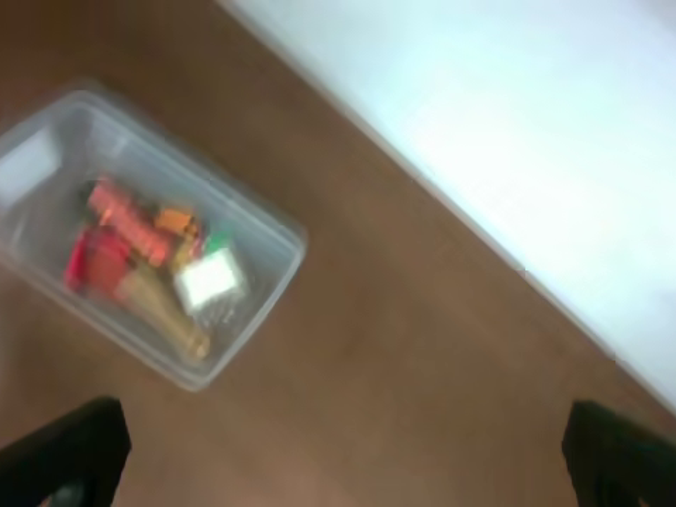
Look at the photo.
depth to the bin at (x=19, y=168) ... 49.4 cm
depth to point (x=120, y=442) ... 9.4 cm
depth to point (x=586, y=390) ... 63.8 cm
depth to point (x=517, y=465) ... 56.7 cm
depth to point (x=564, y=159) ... 55.8 cm
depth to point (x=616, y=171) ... 52.4 cm
